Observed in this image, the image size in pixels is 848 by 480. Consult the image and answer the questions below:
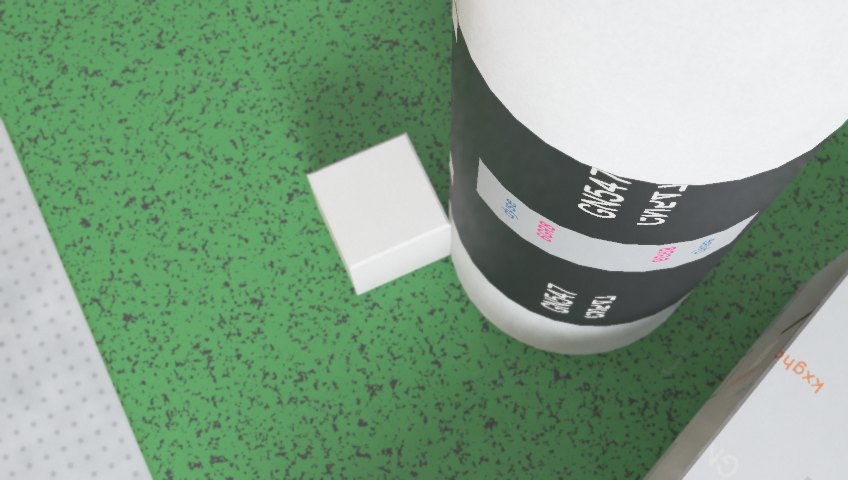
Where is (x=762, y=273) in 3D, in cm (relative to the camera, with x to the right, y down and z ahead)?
(10.1, 1.0, 33.0)

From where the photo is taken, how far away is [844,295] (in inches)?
10.08

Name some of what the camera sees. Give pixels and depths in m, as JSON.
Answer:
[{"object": "block", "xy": [382, 213], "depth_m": 0.305}]

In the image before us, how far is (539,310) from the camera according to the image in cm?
28.2

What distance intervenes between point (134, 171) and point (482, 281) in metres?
0.120

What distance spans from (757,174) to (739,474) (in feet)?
0.300

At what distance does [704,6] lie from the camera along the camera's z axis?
135 mm

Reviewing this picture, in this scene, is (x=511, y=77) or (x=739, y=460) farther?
(x=739, y=460)

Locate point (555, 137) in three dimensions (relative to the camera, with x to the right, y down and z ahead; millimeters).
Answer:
(21, -17, 178)

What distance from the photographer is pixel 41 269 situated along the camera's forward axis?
117.5 centimetres

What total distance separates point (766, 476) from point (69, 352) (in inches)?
39.75

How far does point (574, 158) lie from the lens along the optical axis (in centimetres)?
18.1

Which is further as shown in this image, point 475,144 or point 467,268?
point 467,268

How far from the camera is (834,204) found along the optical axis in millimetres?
336

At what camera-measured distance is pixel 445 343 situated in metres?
0.325

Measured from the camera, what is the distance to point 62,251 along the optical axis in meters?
0.335

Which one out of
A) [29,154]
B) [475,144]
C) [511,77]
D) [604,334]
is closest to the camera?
[511,77]

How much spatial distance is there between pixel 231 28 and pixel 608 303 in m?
0.165
